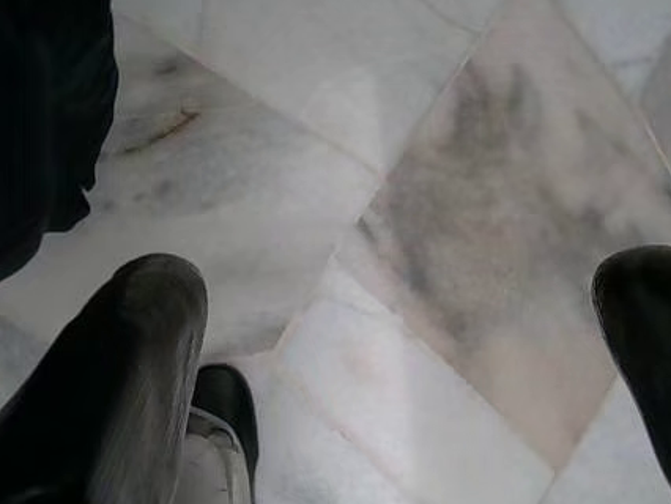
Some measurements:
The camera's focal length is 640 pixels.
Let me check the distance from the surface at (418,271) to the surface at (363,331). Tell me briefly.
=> That's roughly 8.0 centimeters.
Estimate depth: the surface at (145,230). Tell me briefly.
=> Roughly 60.8 centimeters.
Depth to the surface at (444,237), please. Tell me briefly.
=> About 64.1 centimeters from the camera.
